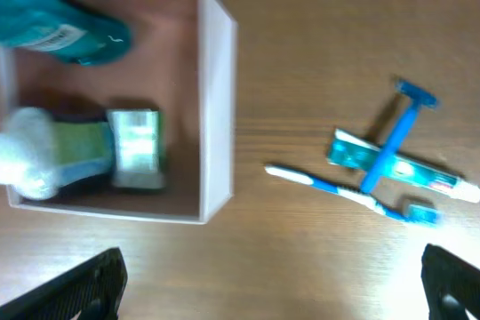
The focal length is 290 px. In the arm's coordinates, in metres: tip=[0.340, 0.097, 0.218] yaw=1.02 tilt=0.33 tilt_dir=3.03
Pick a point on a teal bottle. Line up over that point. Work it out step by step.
Teal bottle: at (53, 27)
Spot straight below the gripper: (294, 164)
Gap right in the image ≈ -0.192 m
Gap up in the image ≈ 0.123 m
Image right, in the arm's axes = (cos(yaw), sin(yaw)) = (cos(1.02), sin(1.02)) = (0.523, 0.852)
Image up, in the arm's axes = (-sin(yaw), cos(yaw)) = (-0.852, 0.523)
Move = gap right × image right + gap up × image up = -0.192 × (0.523, 0.852) + 0.123 × (-0.852, 0.523) = (-0.205, -0.099) m
Target = tip + move = (0.340, 0.097) + (-0.205, -0.099) = (0.135, -0.002) m
Distance to move = √((-0.205)² + (-0.099)²) = 0.228 m
Already lined up (within 0.02 m)? 0.228 ≥ 0.02, so no
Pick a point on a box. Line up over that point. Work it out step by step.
Box: at (172, 76)
Spot straight below the gripper: (294, 164)
Gap right in the image ≈ -0.138 m
Gap up in the image ≈ 0.097 m
Image right, in the arm's axes = (cos(yaw), sin(yaw)) = (cos(1.02), sin(1.02)) = (0.523, 0.852)
Image up, in the arm's axes = (-sin(yaw), cos(yaw)) = (-0.852, 0.523)
Move = gap right × image right + gap up × image up = -0.138 × (0.523, 0.852) + 0.097 × (-0.852, 0.523) = (-0.155, -0.067) m
Target = tip + move = (0.340, 0.097) + (-0.155, -0.067) = (0.185, 0.030) m
Distance to move = √((-0.155)² + (-0.067)²) = 0.169 m
Already lined up (within 0.02 m)? 0.169 ≥ 0.02, so no
